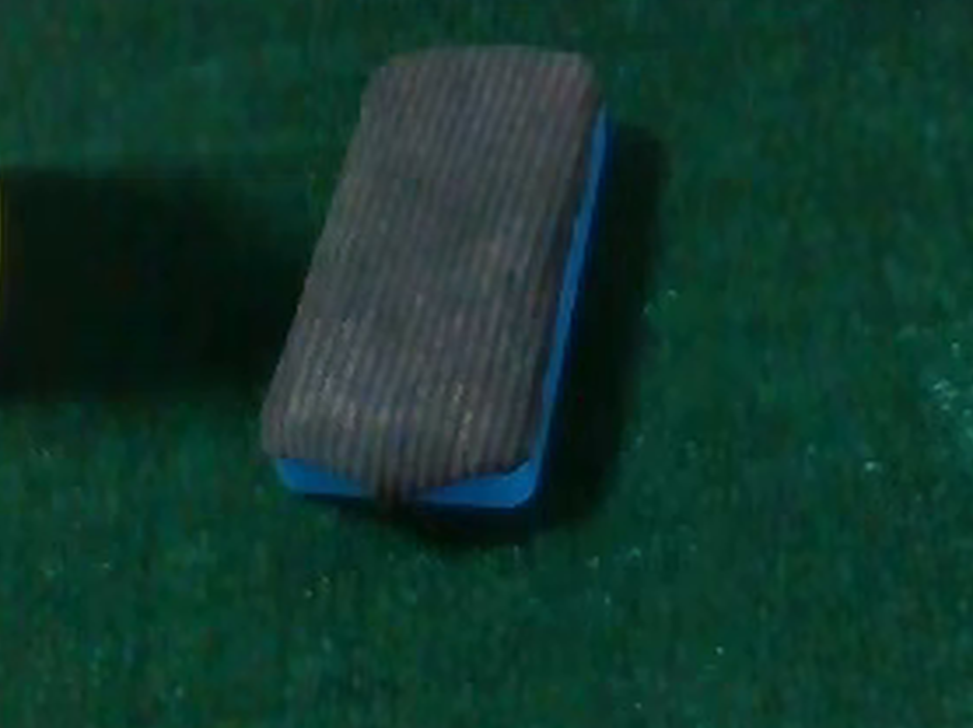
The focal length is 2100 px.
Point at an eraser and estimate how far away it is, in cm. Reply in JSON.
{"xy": [421, 365], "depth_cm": 42.9}
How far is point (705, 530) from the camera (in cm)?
43.5
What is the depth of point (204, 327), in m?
0.473
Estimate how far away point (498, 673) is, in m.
0.415
